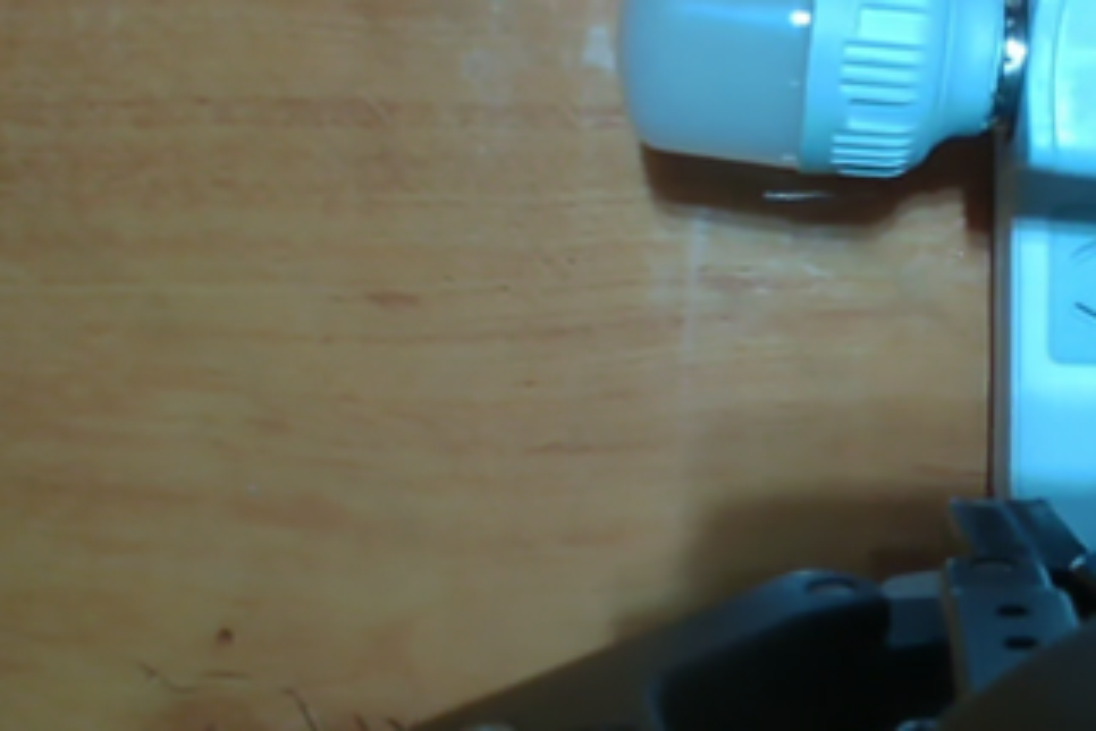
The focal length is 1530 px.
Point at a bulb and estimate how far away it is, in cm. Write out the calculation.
Pixel: (811, 35)
Opposite edges: (620, 25), (1004, 54)
Size in the image = sqrt((1004 - 620)**2 + (54 - 25)**2) = 385 px
Physical size ~ 6.9 cm
Depth = focal length * physical size / size in the image = 1530 * 6.9 / 385 = 27.4 cm
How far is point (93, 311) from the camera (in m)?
0.360
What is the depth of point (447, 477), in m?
0.357
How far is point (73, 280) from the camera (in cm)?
36.0
